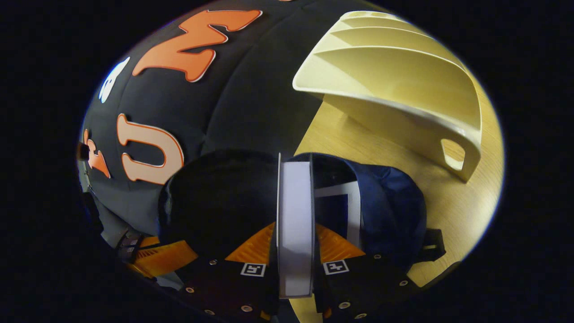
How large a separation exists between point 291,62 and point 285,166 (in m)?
0.40

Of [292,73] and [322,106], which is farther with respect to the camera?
[322,106]

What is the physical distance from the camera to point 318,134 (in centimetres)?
43.1

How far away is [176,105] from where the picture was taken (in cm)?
27.3

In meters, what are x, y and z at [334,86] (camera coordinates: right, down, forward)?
(0.073, -0.138, 0.183)

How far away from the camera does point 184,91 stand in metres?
0.26

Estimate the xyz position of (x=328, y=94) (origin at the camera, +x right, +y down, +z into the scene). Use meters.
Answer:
(0.045, -0.088, 0.135)

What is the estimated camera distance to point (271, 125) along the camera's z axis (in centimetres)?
43.6

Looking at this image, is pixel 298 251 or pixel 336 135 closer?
pixel 298 251

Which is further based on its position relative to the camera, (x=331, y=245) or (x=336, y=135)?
(x=336, y=135)

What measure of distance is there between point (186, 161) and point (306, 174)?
17.04 inches

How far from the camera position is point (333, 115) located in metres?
0.38

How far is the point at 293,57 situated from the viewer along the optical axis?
31.3 centimetres

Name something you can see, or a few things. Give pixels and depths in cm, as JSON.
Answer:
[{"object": "book", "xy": [294, 216], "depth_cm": 10.6}]

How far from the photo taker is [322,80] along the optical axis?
17.5 centimetres

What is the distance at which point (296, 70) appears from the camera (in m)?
0.34

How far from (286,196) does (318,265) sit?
0.07 m

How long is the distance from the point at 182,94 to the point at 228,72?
143 mm
